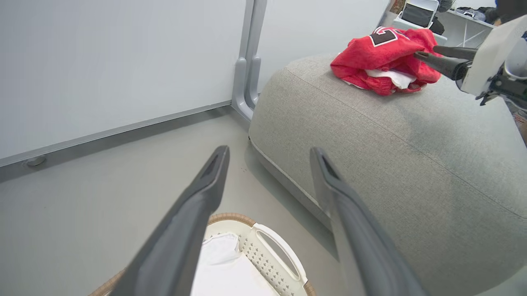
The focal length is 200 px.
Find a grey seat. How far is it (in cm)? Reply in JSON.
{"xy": [425, 149], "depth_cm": 30.5}
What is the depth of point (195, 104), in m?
0.652
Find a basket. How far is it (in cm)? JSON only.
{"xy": [290, 283], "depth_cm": 32.7}
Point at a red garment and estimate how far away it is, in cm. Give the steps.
Pixel: (383, 50)
Edge pixels: (380, 26), (389, 94)
Size in the image = sqrt((389 - 380)**2 + (94 - 26)**2) = 69 px
Actual size ~ 11.9 cm
Depth = focal length * actual size / size in the image = 200 * 11.9 / 69 = 34.5 cm
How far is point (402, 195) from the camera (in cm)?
31.6
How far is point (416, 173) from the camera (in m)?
0.304
